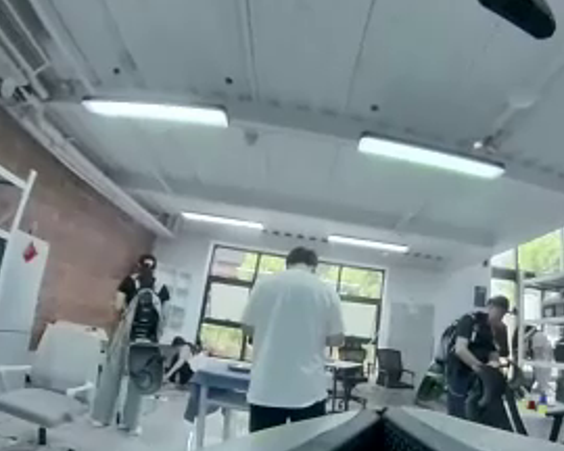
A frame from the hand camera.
the spot at (291, 36)-the spot at (207, 410) closer to camera - the spot at (291, 36)
the spot at (316, 205)-the spot at (381, 105) closer to camera - the spot at (381, 105)
the spot at (437, 272)-the spot at (489, 51) closer to camera - the spot at (489, 51)
the spot at (134, 245) distance from viewpoint - 591 cm
